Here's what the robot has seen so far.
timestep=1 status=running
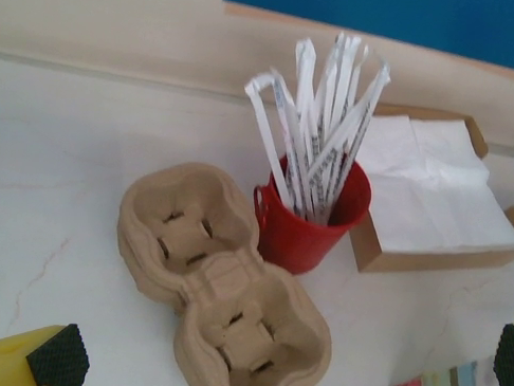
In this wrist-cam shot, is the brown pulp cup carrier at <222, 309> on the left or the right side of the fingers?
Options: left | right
left
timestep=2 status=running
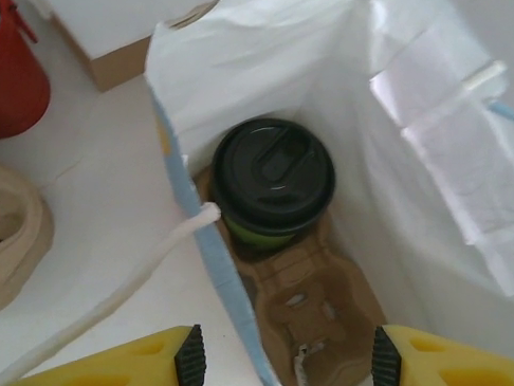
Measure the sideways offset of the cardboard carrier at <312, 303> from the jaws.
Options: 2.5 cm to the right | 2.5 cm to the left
2.5 cm to the right
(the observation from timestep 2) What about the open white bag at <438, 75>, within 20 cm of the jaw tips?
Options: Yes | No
Yes
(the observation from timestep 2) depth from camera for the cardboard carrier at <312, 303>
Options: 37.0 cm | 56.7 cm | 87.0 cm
37.0 cm
